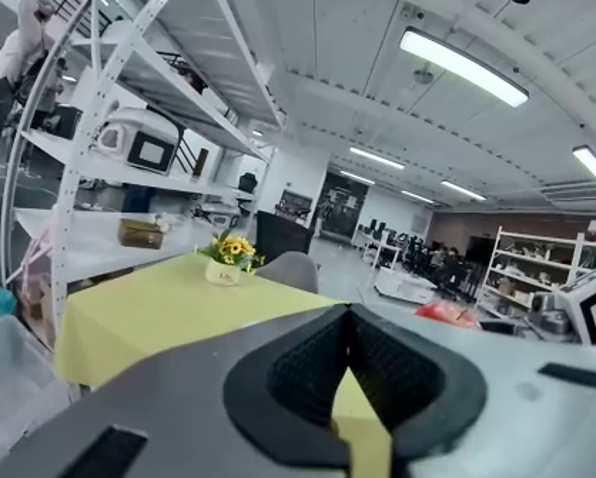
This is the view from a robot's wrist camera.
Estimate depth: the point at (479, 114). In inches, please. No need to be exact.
70
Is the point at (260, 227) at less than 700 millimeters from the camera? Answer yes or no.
No
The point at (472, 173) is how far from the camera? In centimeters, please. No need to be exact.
340
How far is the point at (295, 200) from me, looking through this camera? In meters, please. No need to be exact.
5.52
